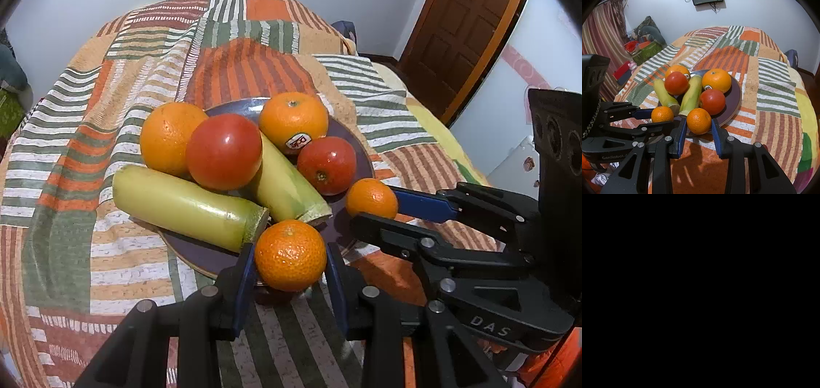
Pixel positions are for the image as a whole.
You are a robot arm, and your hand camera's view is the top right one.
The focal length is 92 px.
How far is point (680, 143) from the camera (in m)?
0.076
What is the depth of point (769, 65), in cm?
22.0
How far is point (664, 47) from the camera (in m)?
1.476
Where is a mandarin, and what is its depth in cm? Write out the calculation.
Pixel: (699, 120)
Edge pixels: (699, 107), (699, 134)
Size in the image = 134 − 107 = 27 px
Actual size ≈ 3.5 cm
Depth = focal length × actual size ÷ size in the image = 92 × 3.5 ÷ 27 = 11.9 cm
